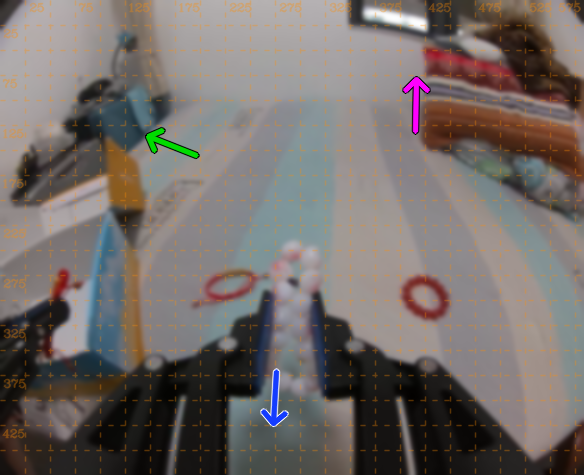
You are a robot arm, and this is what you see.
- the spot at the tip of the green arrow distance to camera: 904 mm.
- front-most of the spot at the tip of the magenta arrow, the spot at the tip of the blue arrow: The spot at the tip of the blue arrow.
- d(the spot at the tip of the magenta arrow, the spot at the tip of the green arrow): 1310 mm.
